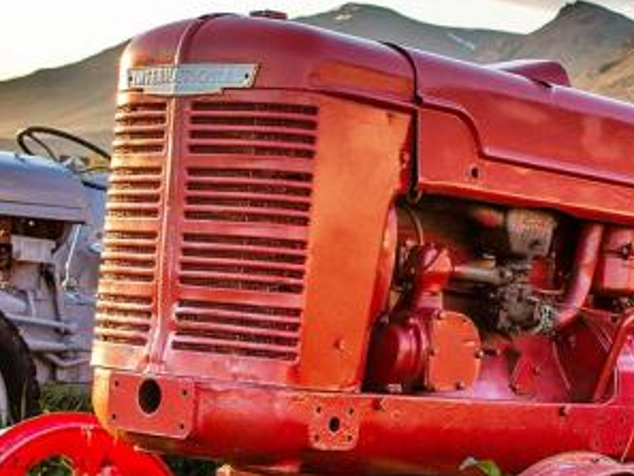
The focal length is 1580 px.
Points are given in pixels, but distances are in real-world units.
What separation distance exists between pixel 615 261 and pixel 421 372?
0.86m

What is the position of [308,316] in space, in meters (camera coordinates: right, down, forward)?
(-0.02, 0.19, 3.89)

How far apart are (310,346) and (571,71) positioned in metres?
1.65

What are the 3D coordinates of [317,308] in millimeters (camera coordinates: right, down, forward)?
(1, 173, 3902)

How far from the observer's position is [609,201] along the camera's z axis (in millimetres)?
4575

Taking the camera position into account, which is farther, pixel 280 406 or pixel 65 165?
pixel 65 165

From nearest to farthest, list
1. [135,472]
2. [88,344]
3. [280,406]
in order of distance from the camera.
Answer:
[280,406] → [135,472] → [88,344]

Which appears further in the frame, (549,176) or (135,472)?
(135,472)

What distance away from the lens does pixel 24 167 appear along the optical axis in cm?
884

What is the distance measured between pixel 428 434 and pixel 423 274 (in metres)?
0.42

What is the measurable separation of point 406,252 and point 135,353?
749 millimetres

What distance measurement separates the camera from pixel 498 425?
13.7ft

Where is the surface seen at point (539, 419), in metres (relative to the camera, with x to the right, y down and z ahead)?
(0.60, 0.49, 4.27)

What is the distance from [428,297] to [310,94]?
62 cm

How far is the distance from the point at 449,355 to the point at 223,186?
728 mm

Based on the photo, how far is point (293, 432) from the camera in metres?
3.88

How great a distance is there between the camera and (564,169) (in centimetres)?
443

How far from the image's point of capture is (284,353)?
3.89m

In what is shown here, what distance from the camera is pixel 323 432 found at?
3896 millimetres

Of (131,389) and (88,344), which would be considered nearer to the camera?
(131,389)

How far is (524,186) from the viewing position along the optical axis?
14.2ft

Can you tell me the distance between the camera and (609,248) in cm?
462

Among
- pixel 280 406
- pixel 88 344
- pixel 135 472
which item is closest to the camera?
pixel 280 406
